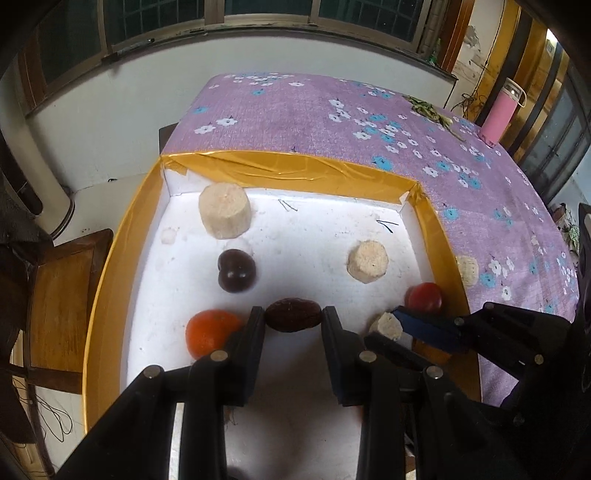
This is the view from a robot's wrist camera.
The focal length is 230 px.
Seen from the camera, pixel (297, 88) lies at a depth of 31.9 centimetres.
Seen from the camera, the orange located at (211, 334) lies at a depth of 10.4 centimetres.
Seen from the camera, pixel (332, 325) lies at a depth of 10.0 centimetres.
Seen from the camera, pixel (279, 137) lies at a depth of 24.5 centimetres.
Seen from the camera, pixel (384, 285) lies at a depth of 16.2 centimetres.
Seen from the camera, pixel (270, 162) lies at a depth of 16.5 centimetres.
